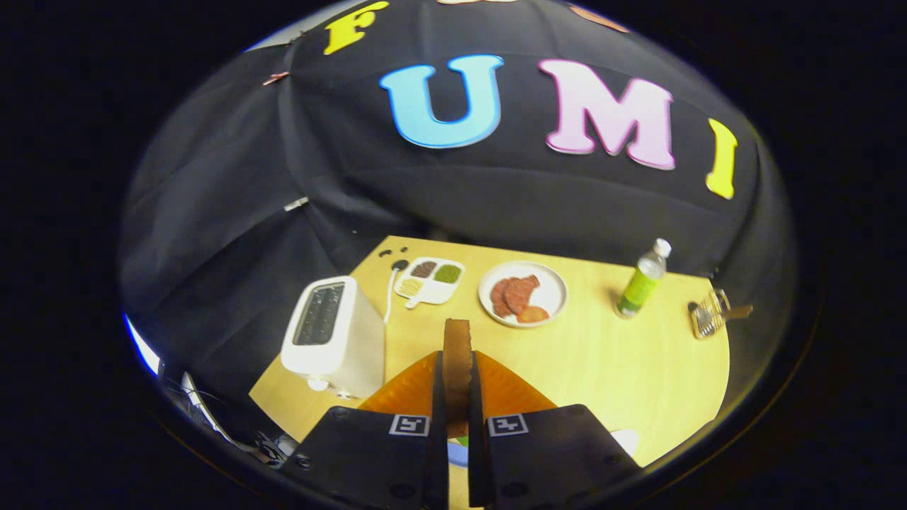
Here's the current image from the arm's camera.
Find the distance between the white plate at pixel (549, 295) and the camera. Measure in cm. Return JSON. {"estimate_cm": 51.4}
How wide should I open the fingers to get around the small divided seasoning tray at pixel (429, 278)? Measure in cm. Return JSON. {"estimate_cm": 16.8}
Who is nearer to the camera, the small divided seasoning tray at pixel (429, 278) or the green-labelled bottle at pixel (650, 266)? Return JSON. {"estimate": "green-labelled bottle"}
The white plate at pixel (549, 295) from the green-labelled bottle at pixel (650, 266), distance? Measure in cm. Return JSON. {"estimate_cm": 24.8}
